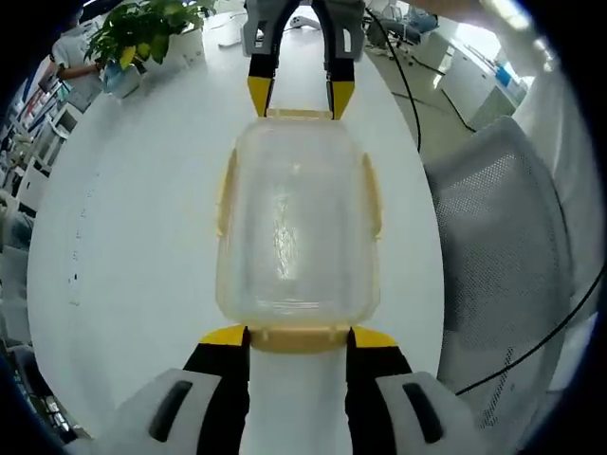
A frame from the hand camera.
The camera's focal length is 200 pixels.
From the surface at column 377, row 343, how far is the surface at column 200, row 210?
0.226 m
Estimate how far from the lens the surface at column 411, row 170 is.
0.250 m
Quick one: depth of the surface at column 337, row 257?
0.179 m
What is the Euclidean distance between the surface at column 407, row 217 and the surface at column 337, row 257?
0.120 m
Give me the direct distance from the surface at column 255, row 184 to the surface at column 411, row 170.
0.219 m
